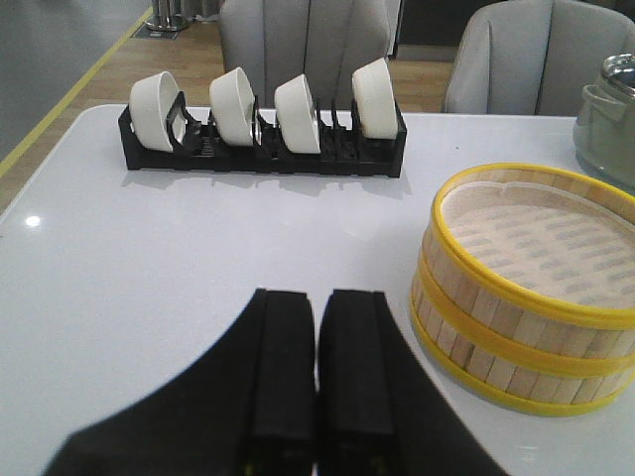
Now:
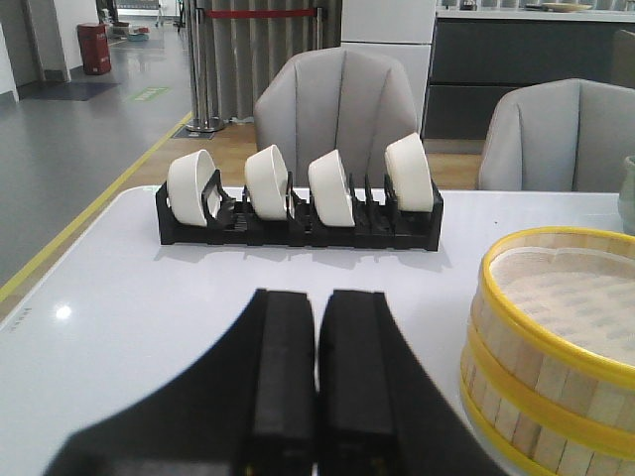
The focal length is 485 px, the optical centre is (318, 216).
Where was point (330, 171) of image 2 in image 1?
[297, 98]
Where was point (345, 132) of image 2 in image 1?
[315, 42]
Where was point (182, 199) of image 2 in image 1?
[146, 125]
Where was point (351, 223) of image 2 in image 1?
[317, 150]
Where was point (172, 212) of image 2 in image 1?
[136, 137]
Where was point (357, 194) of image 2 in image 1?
[324, 119]
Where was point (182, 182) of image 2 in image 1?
[145, 107]
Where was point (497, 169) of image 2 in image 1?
[464, 89]
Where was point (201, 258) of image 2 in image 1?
[169, 184]
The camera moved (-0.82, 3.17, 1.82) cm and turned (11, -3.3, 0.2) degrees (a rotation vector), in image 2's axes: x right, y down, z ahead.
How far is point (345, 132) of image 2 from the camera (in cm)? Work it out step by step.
Same point in image 1: (315, 42)
Lens distortion: small
With the camera's turn undone = (315, 42) rotated by (-11, 3.3, -0.2) degrees = (342, 141)
Disparity in y = 141 - 132 = 9 px, too small to triangulate
Depth by eye ≈ 162.0 cm
